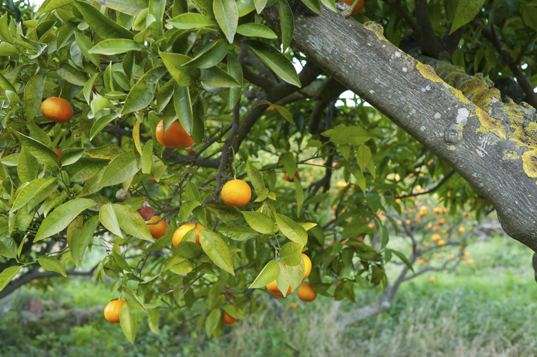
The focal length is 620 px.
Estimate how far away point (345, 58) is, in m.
0.942
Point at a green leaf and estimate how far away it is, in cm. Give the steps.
Location: (62, 217)
Opposite edges: (34, 238), (88, 198)
Apparent size = √((88 - 34)² + (238 - 198)²) = 67 px
True size ≈ 10.2 cm
Distance from the camera = focal length × true size / apparent size = 620 × 10.2 / 67 = 94.4 cm
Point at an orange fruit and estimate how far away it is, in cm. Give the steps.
Location: (173, 136)
Opposite edges: (155, 129), (193, 143)
Apparent size = √((193 - 155)² + (143 - 129)²) = 40 px
True size ≈ 6.5 cm
Distance from the camera = focal length × true size / apparent size = 620 × 6.5 / 40 = 100.8 cm
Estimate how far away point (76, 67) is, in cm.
107.0
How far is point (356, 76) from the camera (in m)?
0.946
